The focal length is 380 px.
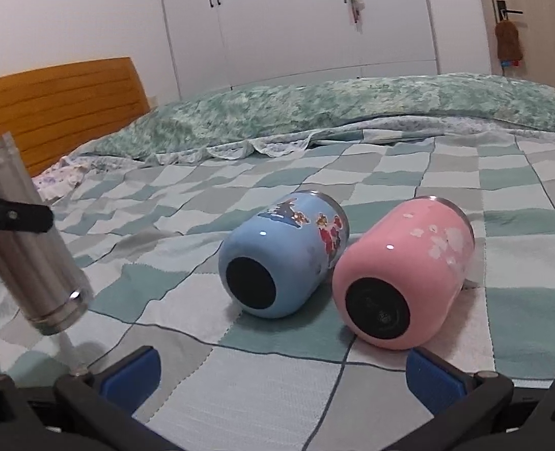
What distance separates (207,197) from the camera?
67.6cm

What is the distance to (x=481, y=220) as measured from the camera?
39.0 centimetres

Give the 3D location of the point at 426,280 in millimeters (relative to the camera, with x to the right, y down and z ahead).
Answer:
(87, 31, 207)

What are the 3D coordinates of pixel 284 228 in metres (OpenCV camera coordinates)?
(0.005, 0.002, 0.287)

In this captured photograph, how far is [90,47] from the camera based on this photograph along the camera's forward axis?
1.808 meters

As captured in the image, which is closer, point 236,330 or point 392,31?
point 236,330

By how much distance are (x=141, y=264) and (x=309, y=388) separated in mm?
301

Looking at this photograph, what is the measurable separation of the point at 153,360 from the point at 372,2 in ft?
7.181

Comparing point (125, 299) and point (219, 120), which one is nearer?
point (125, 299)

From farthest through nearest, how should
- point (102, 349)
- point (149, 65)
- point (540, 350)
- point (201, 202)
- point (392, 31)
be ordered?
point (149, 65) → point (392, 31) → point (201, 202) → point (102, 349) → point (540, 350)

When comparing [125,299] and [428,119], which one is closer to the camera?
[125,299]

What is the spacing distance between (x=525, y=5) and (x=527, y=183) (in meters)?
1.753

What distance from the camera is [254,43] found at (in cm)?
217.2

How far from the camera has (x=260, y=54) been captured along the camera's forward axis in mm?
2189

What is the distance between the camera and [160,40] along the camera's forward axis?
232.5 cm

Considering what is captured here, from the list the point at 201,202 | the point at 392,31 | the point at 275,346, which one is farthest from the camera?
the point at 392,31

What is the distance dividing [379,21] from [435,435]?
2.189 metres

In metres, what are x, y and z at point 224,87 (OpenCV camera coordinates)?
(-0.349, -0.917, 2.382)

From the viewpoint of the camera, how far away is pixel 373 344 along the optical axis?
239mm

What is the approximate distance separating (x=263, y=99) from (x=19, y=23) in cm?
139.1

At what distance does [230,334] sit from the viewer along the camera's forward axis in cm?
28.7

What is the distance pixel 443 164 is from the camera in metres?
0.645

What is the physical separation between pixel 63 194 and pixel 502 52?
6.892 ft
